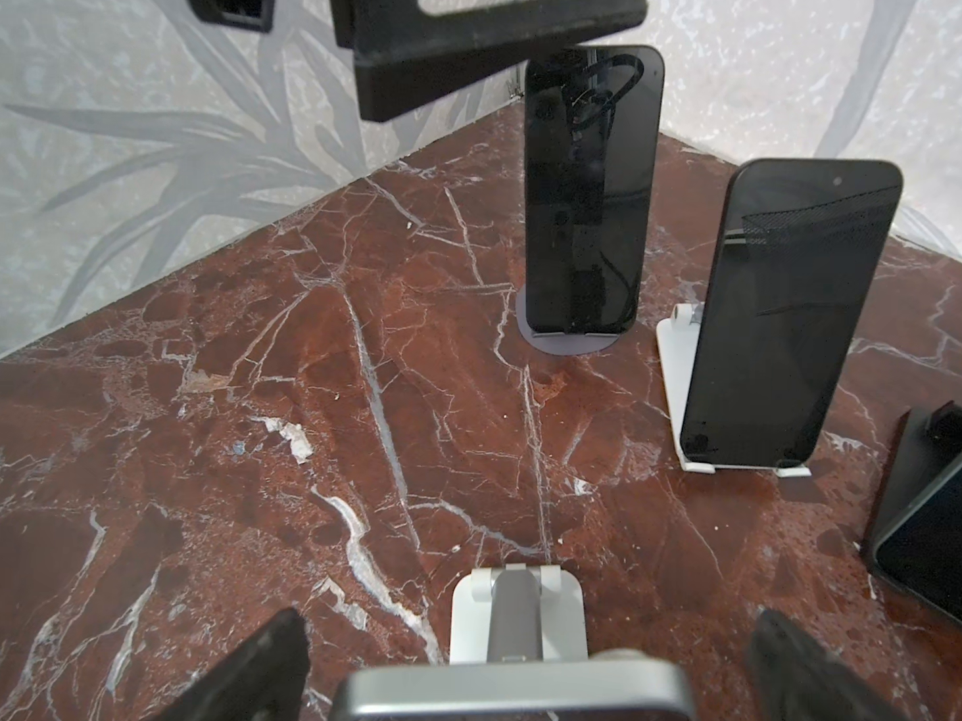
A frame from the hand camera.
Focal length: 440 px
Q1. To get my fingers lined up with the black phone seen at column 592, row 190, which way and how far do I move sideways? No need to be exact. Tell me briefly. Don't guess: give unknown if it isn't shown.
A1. Roughly 4 centimeters right.

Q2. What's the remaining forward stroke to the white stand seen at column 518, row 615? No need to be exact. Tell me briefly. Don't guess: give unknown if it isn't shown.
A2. The white stand seen at column 518, row 615: 6 centimeters.

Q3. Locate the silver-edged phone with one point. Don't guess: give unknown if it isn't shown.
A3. column 512, row 702

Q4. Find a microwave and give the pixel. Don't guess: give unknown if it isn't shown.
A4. unknown

